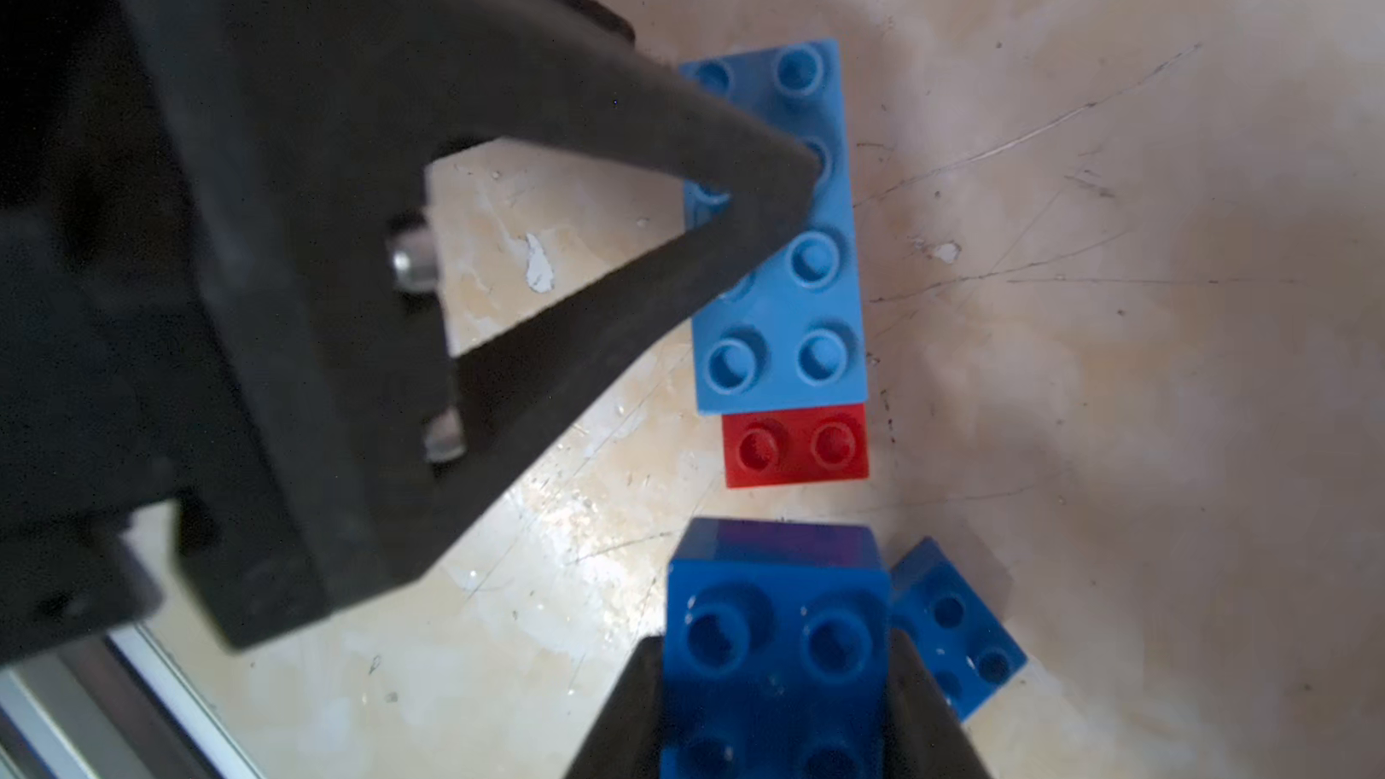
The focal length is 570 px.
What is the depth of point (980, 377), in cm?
16.2
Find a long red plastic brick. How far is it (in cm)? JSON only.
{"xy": [802, 444], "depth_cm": 12.6}
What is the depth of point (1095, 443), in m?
0.160
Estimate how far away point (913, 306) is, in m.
0.163
